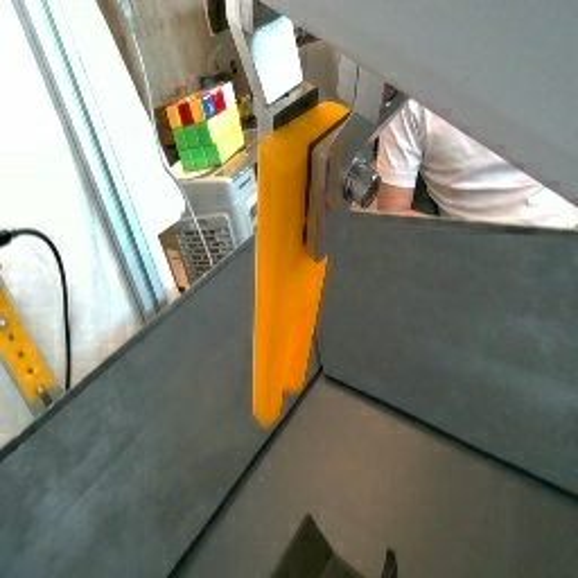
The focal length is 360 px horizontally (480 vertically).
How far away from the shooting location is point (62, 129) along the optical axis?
1.598ft

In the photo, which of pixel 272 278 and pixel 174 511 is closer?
pixel 272 278

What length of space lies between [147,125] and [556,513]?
0.65 metres

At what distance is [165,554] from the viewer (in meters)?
0.41

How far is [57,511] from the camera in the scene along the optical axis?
1.280 feet

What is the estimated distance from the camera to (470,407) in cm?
42.6

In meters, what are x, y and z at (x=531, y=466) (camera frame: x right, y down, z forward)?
(0.269, 0.142, 0.378)

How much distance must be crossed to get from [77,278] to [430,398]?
0.51 m

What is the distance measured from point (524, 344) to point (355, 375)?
21.9cm

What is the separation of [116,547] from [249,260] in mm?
359

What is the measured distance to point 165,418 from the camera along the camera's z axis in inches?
18.36

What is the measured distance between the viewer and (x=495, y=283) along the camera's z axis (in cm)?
43.5

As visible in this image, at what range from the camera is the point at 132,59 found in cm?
239.2

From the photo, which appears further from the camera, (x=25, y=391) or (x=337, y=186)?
(x=25, y=391)

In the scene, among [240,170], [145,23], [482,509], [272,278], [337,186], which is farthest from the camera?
[145,23]

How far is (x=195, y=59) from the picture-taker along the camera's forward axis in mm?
2750

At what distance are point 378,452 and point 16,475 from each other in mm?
423

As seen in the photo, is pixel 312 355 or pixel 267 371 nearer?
pixel 267 371

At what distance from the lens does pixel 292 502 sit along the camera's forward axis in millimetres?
438

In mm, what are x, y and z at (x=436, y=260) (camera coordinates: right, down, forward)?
(214, -32, 487)

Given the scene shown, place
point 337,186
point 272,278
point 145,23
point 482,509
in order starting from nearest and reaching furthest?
point 337,186
point 272,278
point 482,509
point 145,23

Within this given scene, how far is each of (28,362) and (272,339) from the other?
1.394 ft

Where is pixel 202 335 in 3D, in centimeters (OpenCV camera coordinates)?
(-12.0, 4.9, 52.8)
